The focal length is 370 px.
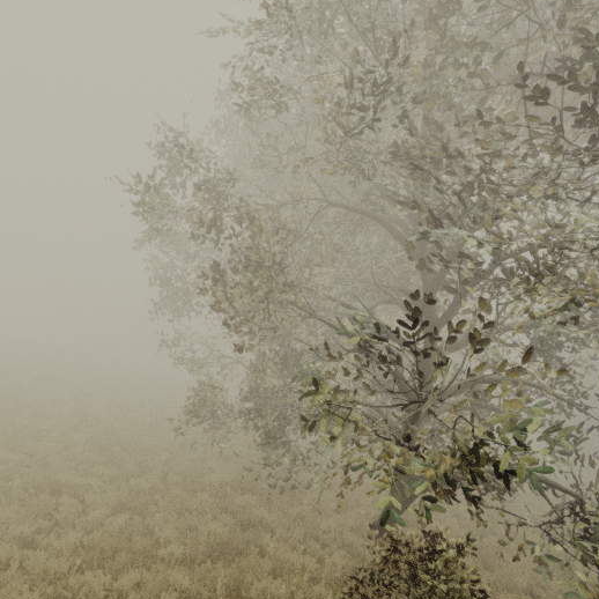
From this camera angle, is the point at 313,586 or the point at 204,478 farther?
the point at 204,478

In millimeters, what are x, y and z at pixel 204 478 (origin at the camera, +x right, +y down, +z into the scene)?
(-3105, 5805, 12030)

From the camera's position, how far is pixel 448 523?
1220 cm

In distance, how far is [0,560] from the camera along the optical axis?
22.1ft

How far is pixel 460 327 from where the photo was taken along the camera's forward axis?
385cm

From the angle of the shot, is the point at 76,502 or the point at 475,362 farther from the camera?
the point at 475,362

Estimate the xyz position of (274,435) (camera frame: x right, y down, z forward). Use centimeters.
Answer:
(-75, 409, 1115)

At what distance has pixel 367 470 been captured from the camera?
438cm

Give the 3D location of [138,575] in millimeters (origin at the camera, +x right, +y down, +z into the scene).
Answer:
(-2942, 5025, 6745)

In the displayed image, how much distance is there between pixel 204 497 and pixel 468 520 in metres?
9.69

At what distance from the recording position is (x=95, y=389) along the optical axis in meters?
23.6

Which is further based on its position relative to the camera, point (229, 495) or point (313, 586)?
point (229, 495)

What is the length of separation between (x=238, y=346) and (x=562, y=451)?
7371 mm

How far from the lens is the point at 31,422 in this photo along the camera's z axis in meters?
14.8

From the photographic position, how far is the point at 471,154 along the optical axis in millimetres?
6099

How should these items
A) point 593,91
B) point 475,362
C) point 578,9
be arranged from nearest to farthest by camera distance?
point 593,91 → point 578,9 → point 475,362

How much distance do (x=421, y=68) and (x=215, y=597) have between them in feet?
34.1

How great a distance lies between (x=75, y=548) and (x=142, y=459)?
4.91 metres

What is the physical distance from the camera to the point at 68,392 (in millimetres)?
22758

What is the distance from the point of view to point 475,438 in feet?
11.0

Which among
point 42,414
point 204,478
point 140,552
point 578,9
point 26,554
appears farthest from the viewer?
point 42,414

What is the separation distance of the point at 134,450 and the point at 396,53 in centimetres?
1476
